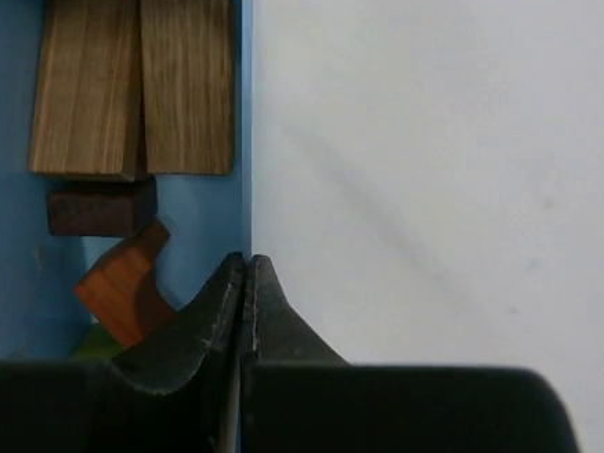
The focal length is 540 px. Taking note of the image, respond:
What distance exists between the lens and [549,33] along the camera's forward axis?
0.28 meters

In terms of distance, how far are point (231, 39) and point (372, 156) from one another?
0.11 m

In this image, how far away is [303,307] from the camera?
0.27m

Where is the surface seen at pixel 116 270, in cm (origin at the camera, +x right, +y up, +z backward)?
(-6.0, -1.4, -17.2)

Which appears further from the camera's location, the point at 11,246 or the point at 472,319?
the point at 472,319

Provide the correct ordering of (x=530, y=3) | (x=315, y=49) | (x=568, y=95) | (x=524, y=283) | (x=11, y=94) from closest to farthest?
(x=11, y=94) < (x=315, y=49) < (x=530, y=3) < (x=568, y=95) < (x=524, y=283)

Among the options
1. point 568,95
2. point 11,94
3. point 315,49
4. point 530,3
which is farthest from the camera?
point 568,95

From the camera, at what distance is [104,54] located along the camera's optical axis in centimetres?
15.3

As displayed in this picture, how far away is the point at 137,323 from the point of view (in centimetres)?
17.8

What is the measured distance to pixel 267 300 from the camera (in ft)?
0.35

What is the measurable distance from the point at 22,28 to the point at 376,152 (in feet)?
0.53

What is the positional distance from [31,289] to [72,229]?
2.2cm

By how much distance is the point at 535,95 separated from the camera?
0.29 metres

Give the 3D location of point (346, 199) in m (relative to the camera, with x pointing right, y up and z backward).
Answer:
(0.020, 0.013, -0.257)

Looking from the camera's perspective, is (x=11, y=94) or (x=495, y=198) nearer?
(x=11, y=94)

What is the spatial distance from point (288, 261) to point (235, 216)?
5.6cm

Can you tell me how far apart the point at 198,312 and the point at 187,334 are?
0.01 m

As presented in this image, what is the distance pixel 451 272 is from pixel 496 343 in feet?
0.22

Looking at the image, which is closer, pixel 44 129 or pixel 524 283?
pixel 44 129

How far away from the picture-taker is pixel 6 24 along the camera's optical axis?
0.448 feet

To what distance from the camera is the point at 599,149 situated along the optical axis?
31.9 cm

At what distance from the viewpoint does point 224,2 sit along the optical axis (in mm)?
154

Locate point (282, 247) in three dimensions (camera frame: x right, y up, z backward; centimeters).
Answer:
(-0.9, -1.0, -25.0)
